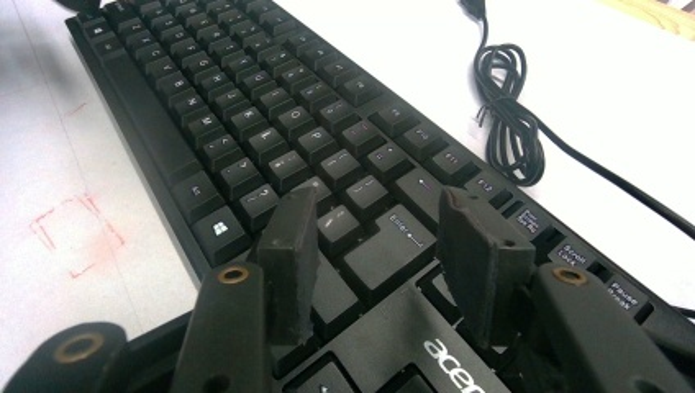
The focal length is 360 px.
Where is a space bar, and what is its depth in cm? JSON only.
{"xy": [172, 156], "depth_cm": 16.6}
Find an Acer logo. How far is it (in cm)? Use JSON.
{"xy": [449, 364], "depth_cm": 11.5}
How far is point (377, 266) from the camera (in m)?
0.130
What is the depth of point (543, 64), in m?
0.242
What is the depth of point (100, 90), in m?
0.204
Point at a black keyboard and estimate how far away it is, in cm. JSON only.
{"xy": [254, 117], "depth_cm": 17.7}
